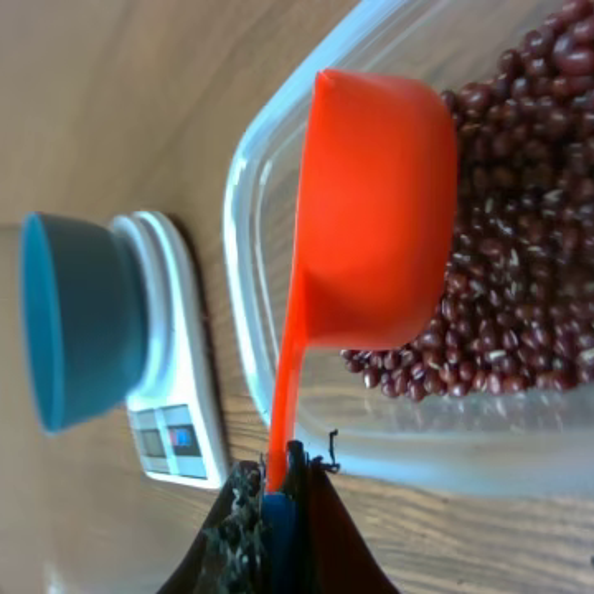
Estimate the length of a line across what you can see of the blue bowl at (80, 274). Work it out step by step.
Real span ≈ 13.8 cm
Opposite edges: (73, 220), (95, 415)
Span in the image = sqrt((95 - 73)^2 + (415 - 220)^2) = 196 px
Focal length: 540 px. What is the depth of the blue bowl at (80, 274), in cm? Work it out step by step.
Depth = focal length * real span / span in the image = 540 * 13.8 / 196 = 38.0 cm
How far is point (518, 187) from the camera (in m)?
0.149
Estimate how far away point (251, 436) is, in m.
0.350
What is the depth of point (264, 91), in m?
0.313
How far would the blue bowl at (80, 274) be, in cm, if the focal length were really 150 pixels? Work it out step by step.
Depth = focal length * real span / span in the image = 150 * 13.8 / 196 = 10.6 cm
